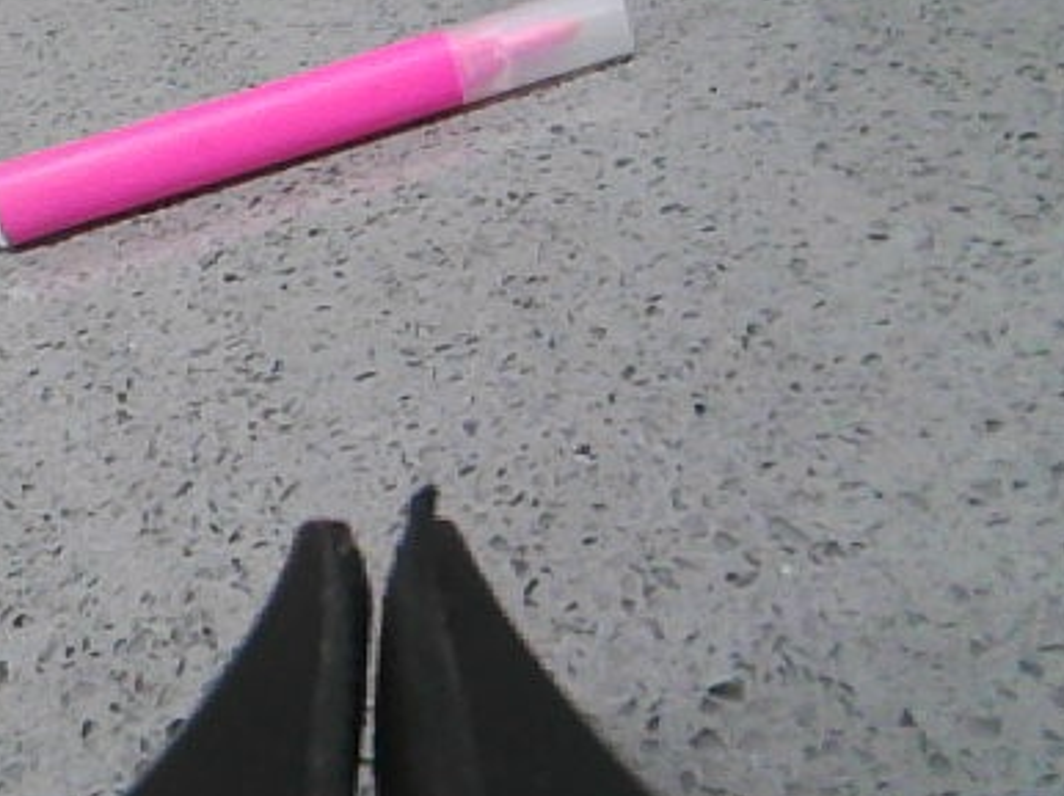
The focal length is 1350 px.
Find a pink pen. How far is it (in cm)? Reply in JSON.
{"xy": [48, 191], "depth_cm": 25.5}
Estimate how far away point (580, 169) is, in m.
0.24
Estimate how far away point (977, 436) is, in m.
0.17
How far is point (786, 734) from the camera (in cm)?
14.7
